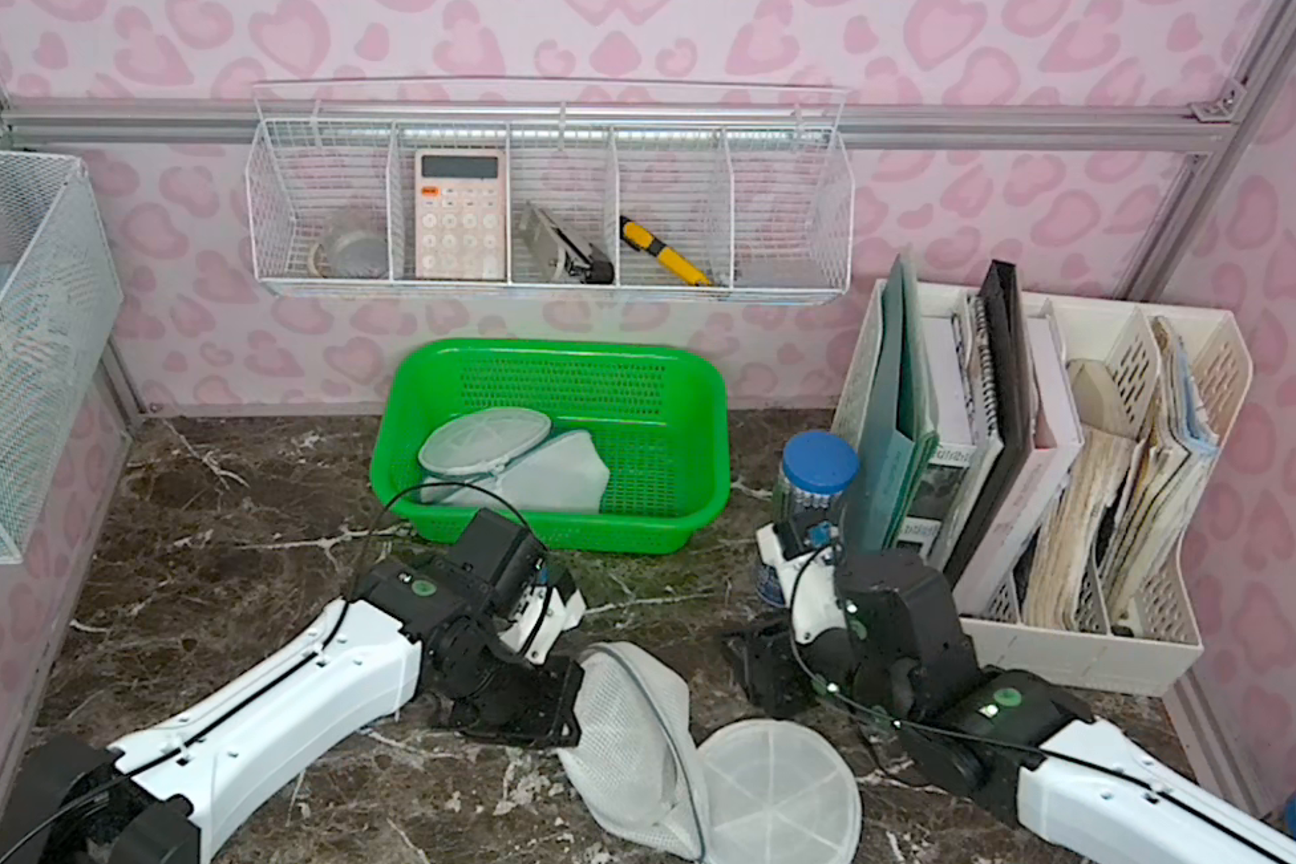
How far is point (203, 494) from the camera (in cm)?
115.8
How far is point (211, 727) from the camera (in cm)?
49.7
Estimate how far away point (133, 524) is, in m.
1.134
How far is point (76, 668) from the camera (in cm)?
101.0
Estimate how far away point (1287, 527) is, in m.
0.943
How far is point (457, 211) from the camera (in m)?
0.961
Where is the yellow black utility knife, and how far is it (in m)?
(635, 234), 1.008 m
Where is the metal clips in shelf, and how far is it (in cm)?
(559, 255), 90.9 cm
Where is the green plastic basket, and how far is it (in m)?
(603, 442), 1.197 m
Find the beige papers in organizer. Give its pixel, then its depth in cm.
(1145, 439), 85.2 cm
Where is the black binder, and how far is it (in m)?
(1004, 319), 0.865 m
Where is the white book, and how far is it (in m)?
(1051, 380), 0.890 m
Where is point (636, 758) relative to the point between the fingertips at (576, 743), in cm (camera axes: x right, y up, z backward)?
5.2, -2.1, -3.2
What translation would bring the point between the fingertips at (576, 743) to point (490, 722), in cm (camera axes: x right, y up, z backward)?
-6.6, 3.8, 8.6
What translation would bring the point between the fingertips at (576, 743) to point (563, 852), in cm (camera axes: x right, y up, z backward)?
-1.1, -11.2, -5.8
